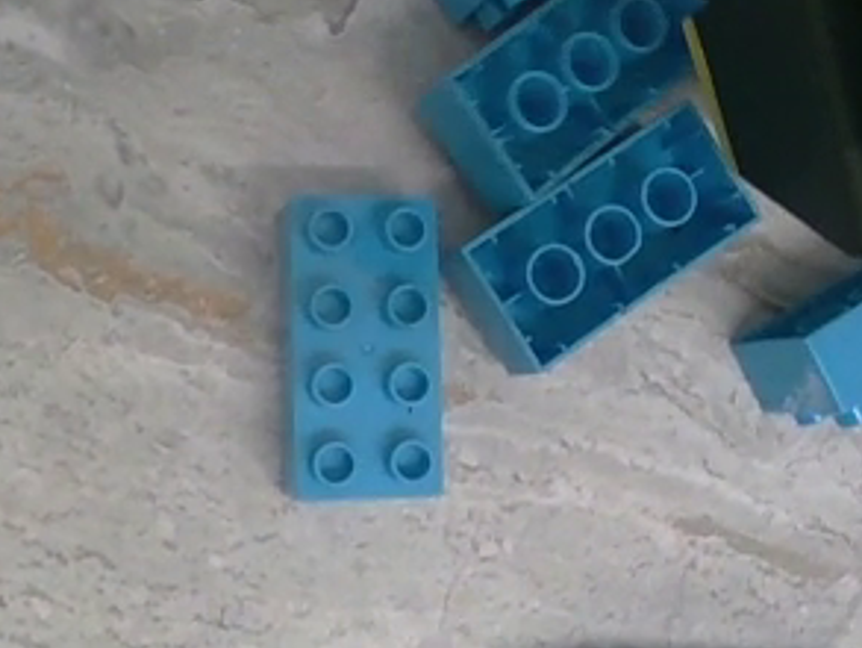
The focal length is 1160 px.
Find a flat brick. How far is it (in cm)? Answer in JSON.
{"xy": [363, 349], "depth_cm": 24.1}
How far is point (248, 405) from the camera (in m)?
0.255
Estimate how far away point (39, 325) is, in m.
0.247
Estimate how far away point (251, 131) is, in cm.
25.9
